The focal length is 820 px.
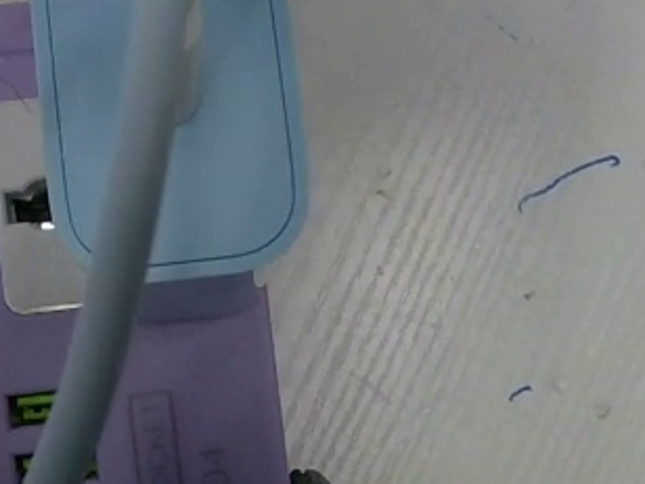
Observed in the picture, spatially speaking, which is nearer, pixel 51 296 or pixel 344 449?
pixel 51 296

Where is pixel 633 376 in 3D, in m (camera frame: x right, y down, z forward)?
(0.063, 0.028, 0.175)

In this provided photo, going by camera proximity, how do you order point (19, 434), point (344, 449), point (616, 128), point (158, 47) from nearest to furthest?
point (158, 47)
point (19, 434)
point (344, 449)
point (616, 128)

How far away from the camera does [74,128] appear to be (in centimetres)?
8.4

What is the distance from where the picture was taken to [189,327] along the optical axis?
0.403 ft

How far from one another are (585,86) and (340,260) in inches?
2.47

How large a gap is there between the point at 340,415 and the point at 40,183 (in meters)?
0.074

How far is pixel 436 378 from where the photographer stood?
0.543ft

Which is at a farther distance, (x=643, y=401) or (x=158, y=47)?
(x=643, y=401)

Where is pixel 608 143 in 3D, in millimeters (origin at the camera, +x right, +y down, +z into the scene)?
(58, -19, 180)

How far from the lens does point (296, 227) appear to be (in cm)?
8.6

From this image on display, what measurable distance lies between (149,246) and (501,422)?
0.351 ft

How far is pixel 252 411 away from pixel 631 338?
90 mm

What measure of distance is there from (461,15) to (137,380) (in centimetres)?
10.3

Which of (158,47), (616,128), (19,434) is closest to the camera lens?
(158,47)

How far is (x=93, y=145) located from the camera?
3.31 inches

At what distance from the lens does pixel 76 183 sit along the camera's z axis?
8.3 centimetres

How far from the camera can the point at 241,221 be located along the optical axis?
8.5 centimetres

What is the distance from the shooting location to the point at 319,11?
17.1 centimetres

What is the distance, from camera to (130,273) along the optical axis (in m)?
0.081

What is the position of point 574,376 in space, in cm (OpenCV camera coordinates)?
(5.1, 2.8, 17.2)

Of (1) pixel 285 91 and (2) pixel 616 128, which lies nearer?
(1) pixel 285 91

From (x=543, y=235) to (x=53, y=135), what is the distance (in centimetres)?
11.6
